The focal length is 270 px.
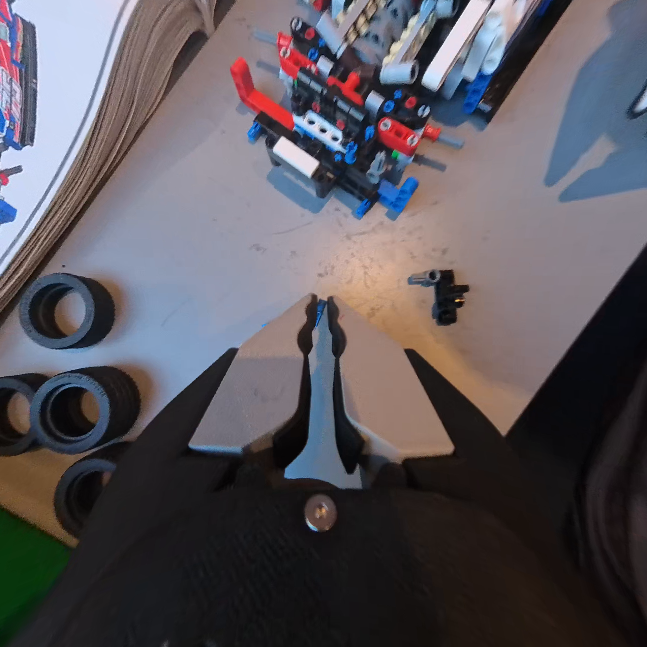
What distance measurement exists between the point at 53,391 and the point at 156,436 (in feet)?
0.41

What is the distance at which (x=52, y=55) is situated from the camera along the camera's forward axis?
140 millimetres

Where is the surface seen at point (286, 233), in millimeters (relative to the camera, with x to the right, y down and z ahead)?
(-23, -55, 165)

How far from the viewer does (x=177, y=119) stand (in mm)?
167

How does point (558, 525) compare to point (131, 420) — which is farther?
point (558, 525)

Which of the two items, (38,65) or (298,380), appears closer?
(298,380)

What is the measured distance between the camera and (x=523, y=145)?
166 mm

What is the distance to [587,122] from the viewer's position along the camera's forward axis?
165 millimetres

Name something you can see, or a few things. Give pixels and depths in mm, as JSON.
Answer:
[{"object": "small black lego sub-assembly", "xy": [444, 296], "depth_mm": 156}, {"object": "partly built lego car", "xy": [336, 115], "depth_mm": 139}]

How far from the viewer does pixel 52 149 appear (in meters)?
0.15

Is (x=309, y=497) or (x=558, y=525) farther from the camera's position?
(x=558, y=525)

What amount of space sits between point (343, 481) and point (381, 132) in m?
0.19

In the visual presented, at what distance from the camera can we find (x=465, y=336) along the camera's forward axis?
0.16 meters

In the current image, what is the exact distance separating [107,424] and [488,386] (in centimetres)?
21.1

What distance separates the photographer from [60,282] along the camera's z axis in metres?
0.15

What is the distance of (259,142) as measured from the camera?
16.7cm

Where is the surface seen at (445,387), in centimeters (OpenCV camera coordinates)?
(3.6, 1.9, 8.0)

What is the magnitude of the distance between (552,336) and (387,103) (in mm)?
161
